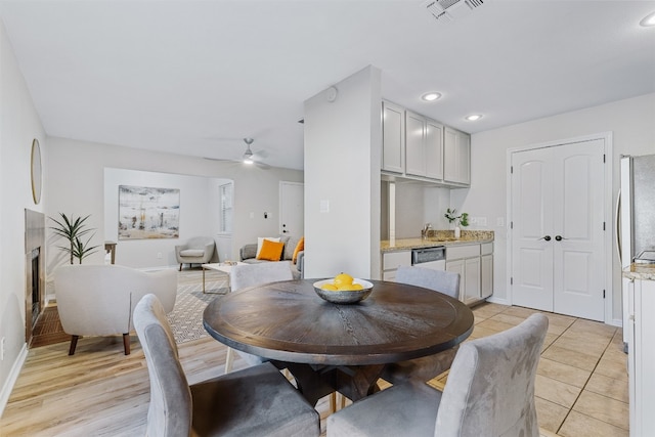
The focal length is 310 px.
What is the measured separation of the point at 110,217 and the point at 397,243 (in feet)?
20.7

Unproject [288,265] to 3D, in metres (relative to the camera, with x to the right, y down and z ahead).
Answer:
(-0.29, 0.35, 2.28)

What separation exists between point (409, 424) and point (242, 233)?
570 cm

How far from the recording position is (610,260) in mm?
3191

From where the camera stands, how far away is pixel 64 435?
1.59 m

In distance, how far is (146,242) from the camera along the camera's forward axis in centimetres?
689

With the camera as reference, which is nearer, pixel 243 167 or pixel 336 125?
pixel 336 125

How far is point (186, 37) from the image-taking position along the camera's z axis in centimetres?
204

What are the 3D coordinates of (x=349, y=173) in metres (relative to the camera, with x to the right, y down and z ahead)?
(0.18, -0.37, 2.55)

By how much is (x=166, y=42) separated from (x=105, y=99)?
1.52 meters

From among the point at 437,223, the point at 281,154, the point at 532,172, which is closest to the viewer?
the point at 532,172

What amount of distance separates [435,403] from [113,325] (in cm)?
255

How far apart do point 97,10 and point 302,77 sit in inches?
54.1

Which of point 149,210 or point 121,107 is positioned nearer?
point 121,107

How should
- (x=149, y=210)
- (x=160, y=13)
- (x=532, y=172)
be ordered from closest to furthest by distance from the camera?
(x=160, y=13)
(x=532, y=172)
(x=149, y=210)

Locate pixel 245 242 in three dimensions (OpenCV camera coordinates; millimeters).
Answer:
(-1698, 485, 6320)

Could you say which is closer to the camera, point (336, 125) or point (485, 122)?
point (336, 125)

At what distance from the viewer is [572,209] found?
345cm

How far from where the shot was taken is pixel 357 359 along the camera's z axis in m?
0.87

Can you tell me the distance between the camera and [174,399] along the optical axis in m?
0.86

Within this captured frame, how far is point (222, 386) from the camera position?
1.14m

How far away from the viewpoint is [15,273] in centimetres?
222

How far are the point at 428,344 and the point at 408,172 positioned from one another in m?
2.47
